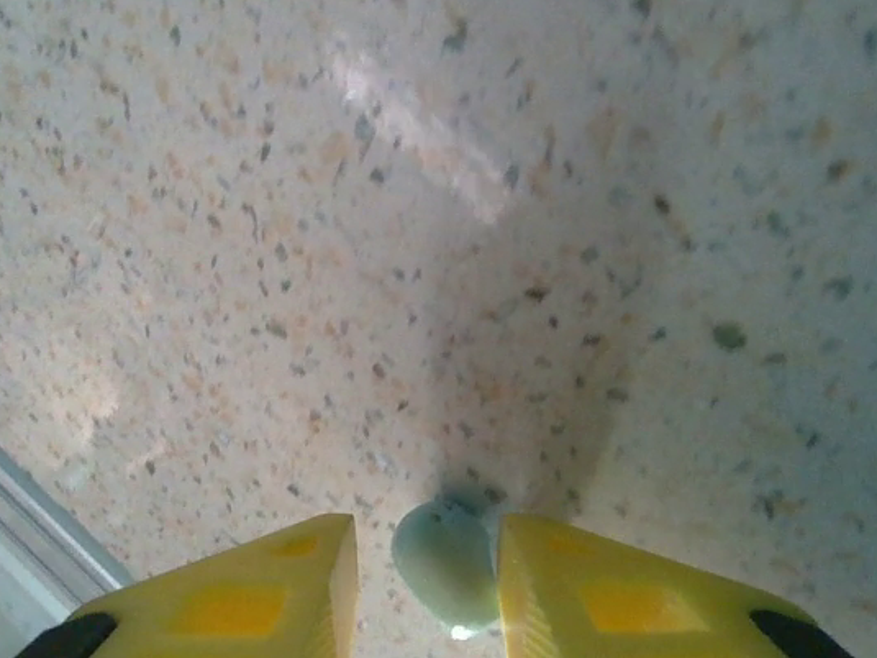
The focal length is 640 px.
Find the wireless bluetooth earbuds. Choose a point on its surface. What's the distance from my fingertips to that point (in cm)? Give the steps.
Where the fingertips would meet: at (426, 545), depth ≈ 9.3 cm
Wireless bluetooth earbuds: at (445, 563), depth ≈ 9.6 cm
Ahead = object depth - fingertip depth = 9.6 - 9.3 = 0.3 cm
Right of the fingertips ≈ 0.3 cm
Down from the fingertips ≈ 0.4 cm
Total distance = sqrt(ahead^2 + right^2 + down^2) = sqrt(0.3^2 + 0.3^2 + 0.4^2) = 0.6 cm
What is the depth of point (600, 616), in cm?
7.1
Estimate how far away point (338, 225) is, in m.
0.09
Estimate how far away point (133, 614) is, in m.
0.06
